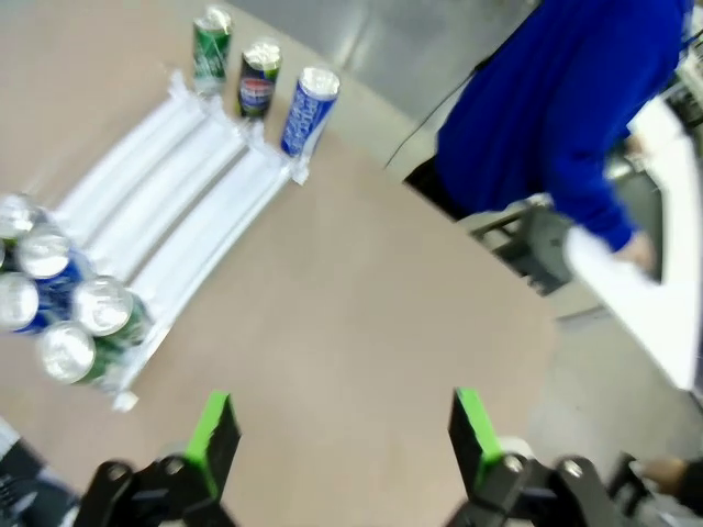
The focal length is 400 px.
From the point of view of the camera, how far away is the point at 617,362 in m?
1.902

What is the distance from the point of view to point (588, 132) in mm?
533

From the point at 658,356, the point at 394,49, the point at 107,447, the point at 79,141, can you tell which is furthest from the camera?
the point at 394,49

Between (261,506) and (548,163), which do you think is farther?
(548,163)

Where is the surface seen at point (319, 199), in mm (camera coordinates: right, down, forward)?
(-45, -100, 529)

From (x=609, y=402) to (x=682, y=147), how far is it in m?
1.380

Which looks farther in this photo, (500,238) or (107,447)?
(500,238)

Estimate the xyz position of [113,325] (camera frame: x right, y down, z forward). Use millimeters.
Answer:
(-191, 41, 280)

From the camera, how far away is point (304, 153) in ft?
1.710

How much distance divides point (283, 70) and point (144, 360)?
1670mm

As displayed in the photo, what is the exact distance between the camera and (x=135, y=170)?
450 millimetres

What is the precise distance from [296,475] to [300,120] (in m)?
0.425

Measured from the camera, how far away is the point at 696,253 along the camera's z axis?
936 mm

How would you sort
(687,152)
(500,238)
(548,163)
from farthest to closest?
(500,238), (687,152), (548,163)

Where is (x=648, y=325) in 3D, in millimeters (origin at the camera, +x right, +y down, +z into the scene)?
(672, 116, 729)

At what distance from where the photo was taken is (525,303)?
1.968ft

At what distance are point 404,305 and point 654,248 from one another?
0.766 metres

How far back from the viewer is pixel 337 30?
1.904m

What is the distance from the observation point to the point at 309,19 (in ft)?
6.133

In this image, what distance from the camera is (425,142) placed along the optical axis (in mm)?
1834

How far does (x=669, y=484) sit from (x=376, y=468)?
1905 mm

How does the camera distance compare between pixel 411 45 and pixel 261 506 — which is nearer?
pixel 261 506
